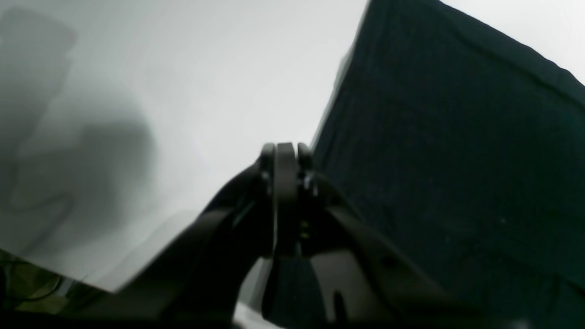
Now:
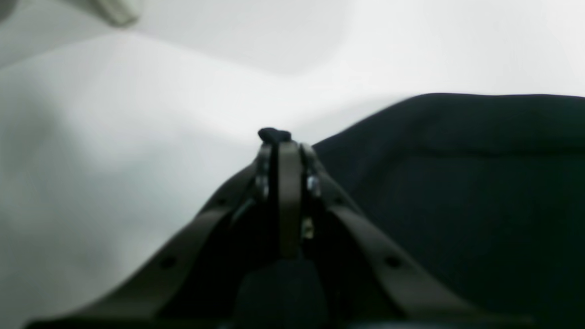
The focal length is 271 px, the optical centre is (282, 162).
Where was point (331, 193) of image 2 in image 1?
on the gripper
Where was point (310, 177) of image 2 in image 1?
on the gripper
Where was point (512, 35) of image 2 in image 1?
[551, 23]
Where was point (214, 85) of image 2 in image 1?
out of view
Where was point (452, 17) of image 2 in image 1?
out of view
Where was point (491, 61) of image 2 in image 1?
[535, 31]
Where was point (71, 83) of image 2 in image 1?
out of view
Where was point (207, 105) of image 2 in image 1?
out of view
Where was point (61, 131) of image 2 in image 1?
out of view
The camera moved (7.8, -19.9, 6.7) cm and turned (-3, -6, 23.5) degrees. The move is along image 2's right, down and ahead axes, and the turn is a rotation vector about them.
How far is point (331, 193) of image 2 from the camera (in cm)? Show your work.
Match in image 1: it moves with the camera, so can't triangulate
Depth by eye ≈ 8.9 cm
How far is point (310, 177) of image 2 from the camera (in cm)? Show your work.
Match in image 1: it moves with the camera, so can't triangulate
Depth by eye ≈ 9.9 cm
